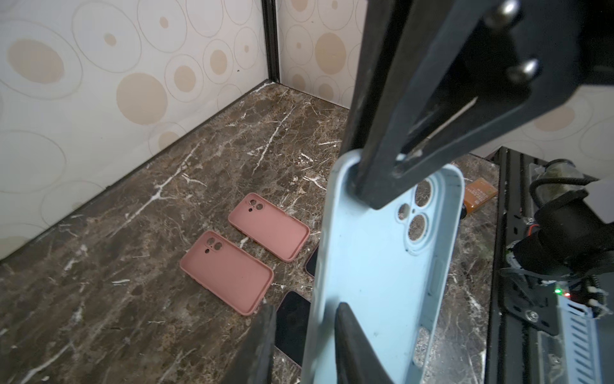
Of the surface at (512, 76) and the surface at (304, 172), which one is farther from the camera? Answer: the surface at (304, 172)
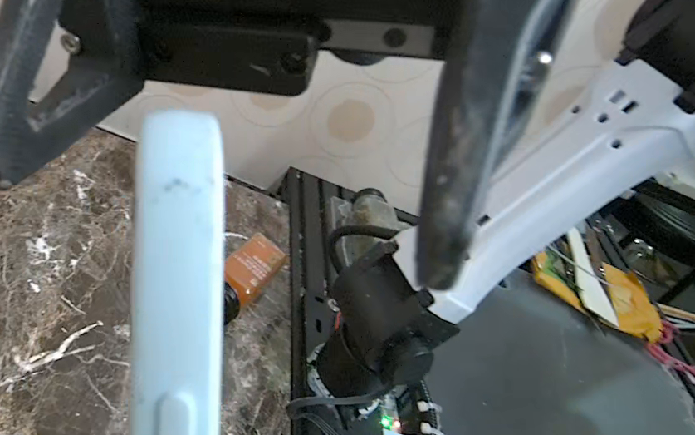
Of the surface at (29, 351) and the surface at (188, 424), which one is farther from the camera? Answer: the surface at (29, 351)
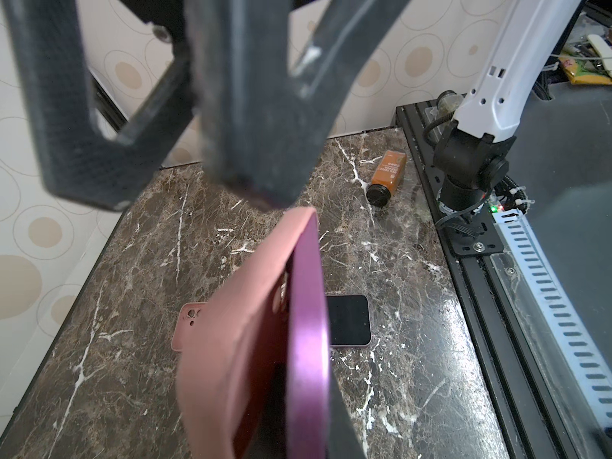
Of the surface at (100, 256) and the surface at (10, 236), which one is farther from the camera? Answer: the surface at (100, 256)
